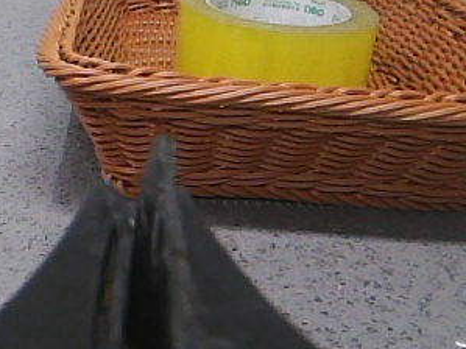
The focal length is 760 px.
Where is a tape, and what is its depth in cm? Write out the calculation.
Pixel: (279, 33)
Edges: (176, 25), (375, 42)
Span in the image = √((375 - 176)² + (42 - 25)²) = 200 px
Real span ≈ 10.6 cm
Distance = focal length · real span / span in the image = 760 · 10.6 / 200 = 40.3 cm
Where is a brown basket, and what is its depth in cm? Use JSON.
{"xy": [315, 125], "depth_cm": 30.4}
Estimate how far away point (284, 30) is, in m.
0.383
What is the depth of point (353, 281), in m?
0.294
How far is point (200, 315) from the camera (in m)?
0.078
